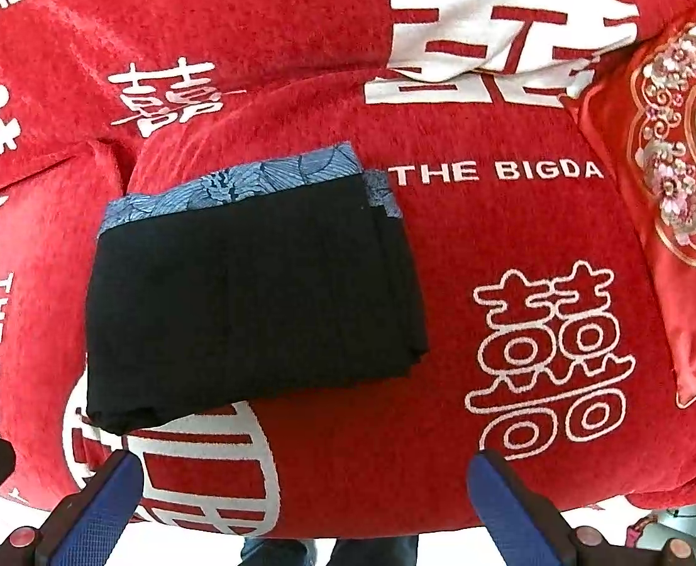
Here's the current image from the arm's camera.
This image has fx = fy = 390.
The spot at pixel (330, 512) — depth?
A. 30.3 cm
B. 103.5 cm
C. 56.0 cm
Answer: A
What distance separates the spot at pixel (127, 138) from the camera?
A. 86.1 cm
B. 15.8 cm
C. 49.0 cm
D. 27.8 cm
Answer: C
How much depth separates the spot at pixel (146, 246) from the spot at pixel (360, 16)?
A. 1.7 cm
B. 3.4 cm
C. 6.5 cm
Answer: C
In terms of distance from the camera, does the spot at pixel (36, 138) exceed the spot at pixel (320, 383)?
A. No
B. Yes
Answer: B
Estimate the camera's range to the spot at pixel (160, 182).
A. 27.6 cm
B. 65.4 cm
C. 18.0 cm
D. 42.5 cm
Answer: D
